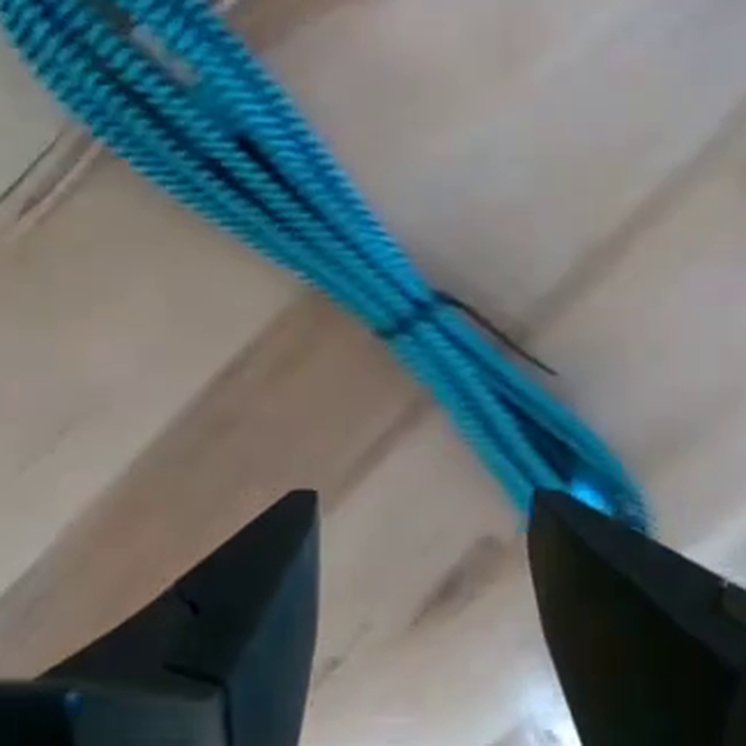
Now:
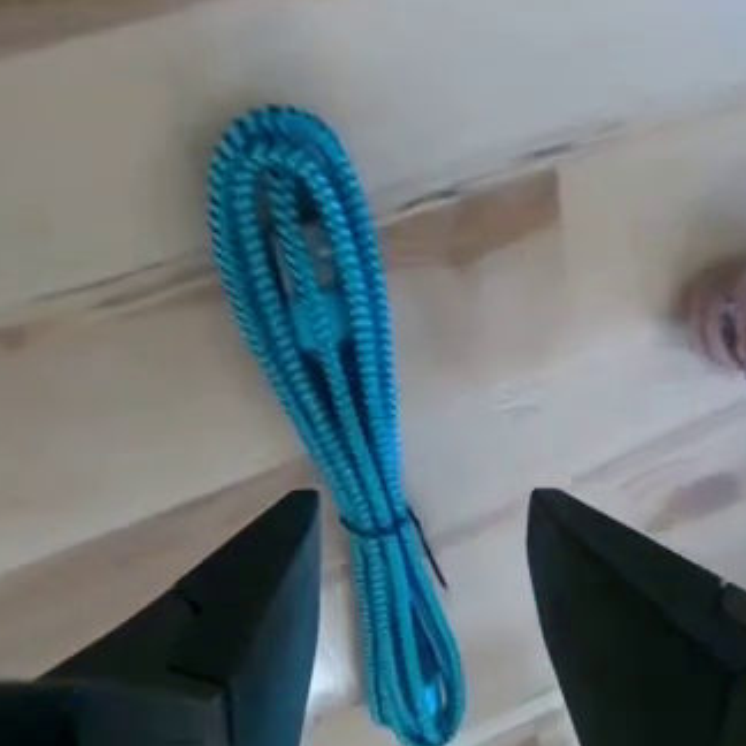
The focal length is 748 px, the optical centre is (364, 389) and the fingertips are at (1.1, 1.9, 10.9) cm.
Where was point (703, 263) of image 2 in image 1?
out of view
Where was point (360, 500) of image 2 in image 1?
[364, 298]
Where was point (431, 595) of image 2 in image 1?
[526, 380]
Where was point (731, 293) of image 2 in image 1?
out of view
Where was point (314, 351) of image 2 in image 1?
[215, 157]
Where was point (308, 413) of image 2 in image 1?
[247, 222]
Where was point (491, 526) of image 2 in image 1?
[587, 285]
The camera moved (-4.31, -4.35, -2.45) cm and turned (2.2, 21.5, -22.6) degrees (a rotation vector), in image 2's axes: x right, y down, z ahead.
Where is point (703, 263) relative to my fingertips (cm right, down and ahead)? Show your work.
Same point in image 1: out of view, so can't triangulate
Depth by eye ~ 17.5 cm
Right of the camera = (x - centre x) * depth / focal length = (703 - 364) * 17.5 / 748 = 7.9 cm
Down from the camera = (y - centre y) * depth / focal length = (263 - 389) * 17.5 / 748 = -2.9 cm
From the fingertips = (right, down, depth) - fingertips = (7.9, -2.9, 17.5) - (1.1, 1.9, 10.9) = (6.8, -4.8, 6.6) cm
Between the fingers? no
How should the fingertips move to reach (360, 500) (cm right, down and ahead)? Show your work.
Same point in image 1: (364, 298)
Lens distortion: small
Corrected for the turn = (364, 298) rotated by (-2.2, -21.5, 22.6) degrees = (111, 272)
Disparity in x = 111 - 360 = -249 px
Pixels from centre = 111 - 364 = -253 px
Depth = (focal length * move right - pixels from centre * move ahead) / disparity = (748 * (-4.31) - (-253) * (-2.45)) / (-249) = (-3223.88 - 619.85) / (-249) = -3843.73 / (-249) = 15.4 cm
Right of the camera = (x - centre x) * depth / focal length = (360 - 364) * 15.4 / 748 = -0.1 cm
Down from the camera = (y - centre y) * depth / focal length = (500 - 389) * 15.4 / 748 = 2.3 cm
From the fingertips = (right, down, depth) - fingertips = (-0.1, 2.3, 15.4) - (1.1, 1.9, 10.9) = (-1.2, 0.4, 4.5) cm
Between the fingers? no
